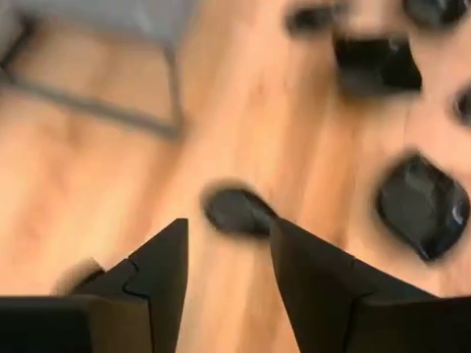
- Which way should I jog the tool to line it up with the teardrop plate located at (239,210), left or right?
- Right.
- Approach-axis distance from fingertips to the teardrop plate, please.
- About 170 mm.
